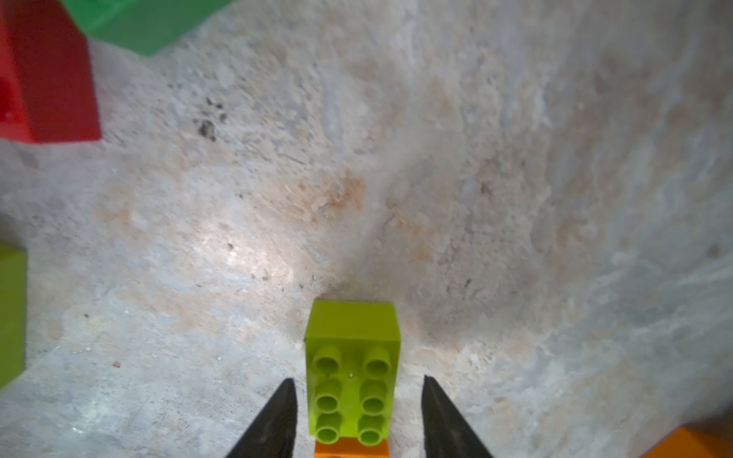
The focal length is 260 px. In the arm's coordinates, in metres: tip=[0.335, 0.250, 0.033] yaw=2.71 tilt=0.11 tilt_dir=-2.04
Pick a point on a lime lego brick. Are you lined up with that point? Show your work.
Lime lego brick: pixel (352, 331)
Where the gripper would land: (358, 387)
Gap right in the image ≈ -0.002 m
Gap up in the image ≈ 0.023 m
Image right, in the arm's axes = (cos(yaw), sin(yaw)) = (cos(2.71), sin(2.71)) = (-0.908, 0.418)
Image up, in the arm's axes = (-sin(yaw), cos(yaw)) = (-0.418, -0.908)
Move = gap right · image right + gap up · image up = -0.002 · (-0.908, 0.418) + 0.023 · (-0.418, -0.908) = (-0.008, -0.022) m
Target = tip + move = (0.335, 0.250) + (-0.008, -0.022) = (0.327, 0.228) m
Distance to move = √((-0.008)² + (-0.022)²) = 0.023 m
Lined up (within 0.02 m)? 0.023 ≥ 0.02, so no
